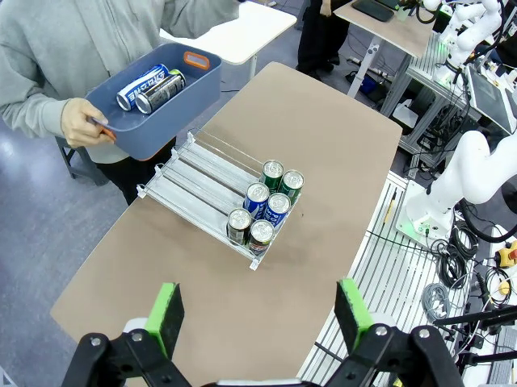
(1) Which object, the grey stool located at x=90, y=172 or the blue bin located at x=140, y=133, has more distance to the camera?
Solution: grey stool
(2) With the gripper opened to 4 inches, will the black can located at x=239, y=218 fit between the fingers? Yes or no?
Solution: yes
